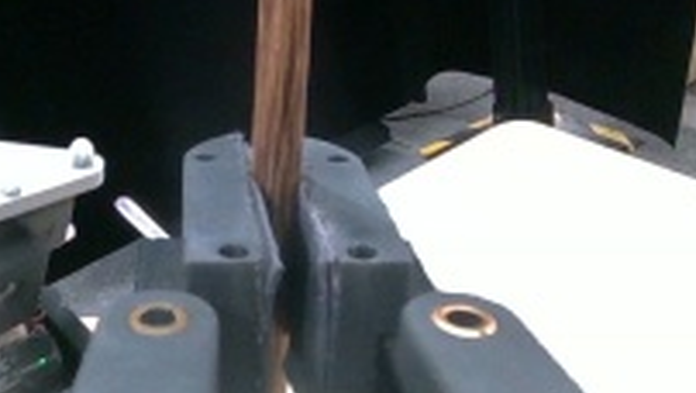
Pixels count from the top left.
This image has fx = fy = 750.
**Question:** How far does the camera sit from the point at (456, 118)?
**Answer:** 1.83 m.

**Question:** Need depth of the point at (587, 118) from the camera.
**Answer:** 1.73 m.

**Question:** Work out which of the point at (394, 118) and the point at (1, 253) is closer to the camera.
**Answer:** The point at (1, 253).

**Question:** The point at (601, 67) or the point at (425, 191), farther from camera?
**Answer:** The point at (601, 67).

